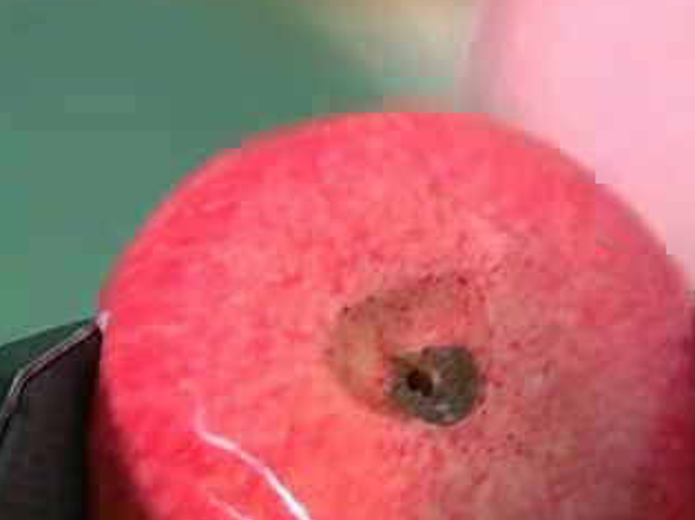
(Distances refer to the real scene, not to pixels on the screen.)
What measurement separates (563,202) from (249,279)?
33mm

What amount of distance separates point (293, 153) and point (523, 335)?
3.1 centimetres

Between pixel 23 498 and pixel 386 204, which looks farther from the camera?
pixel 386 204

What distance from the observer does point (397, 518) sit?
72mm

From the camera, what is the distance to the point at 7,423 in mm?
69

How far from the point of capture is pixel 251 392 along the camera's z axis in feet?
0.255

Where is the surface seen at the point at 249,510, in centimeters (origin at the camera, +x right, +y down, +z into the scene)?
(-0.8, 2.1, 7.3)

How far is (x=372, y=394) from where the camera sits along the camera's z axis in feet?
0.258

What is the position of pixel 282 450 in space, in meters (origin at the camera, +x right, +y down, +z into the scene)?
(-0.006, 0.016, 0.075)

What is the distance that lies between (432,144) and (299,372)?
3.0 centimetres

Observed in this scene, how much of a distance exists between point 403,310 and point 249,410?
17 mm

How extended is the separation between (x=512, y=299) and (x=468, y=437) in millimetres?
15

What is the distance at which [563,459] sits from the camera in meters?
0.077

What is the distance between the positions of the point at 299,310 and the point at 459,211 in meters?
0.019

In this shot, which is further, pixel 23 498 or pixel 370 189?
pixel 370 189

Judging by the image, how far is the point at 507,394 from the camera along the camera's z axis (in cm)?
7.9

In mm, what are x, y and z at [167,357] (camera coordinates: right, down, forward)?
(-17, 9, 81)

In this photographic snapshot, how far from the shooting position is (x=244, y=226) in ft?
0.288

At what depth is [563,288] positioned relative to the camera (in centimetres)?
8.5

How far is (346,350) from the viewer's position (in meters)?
0.080
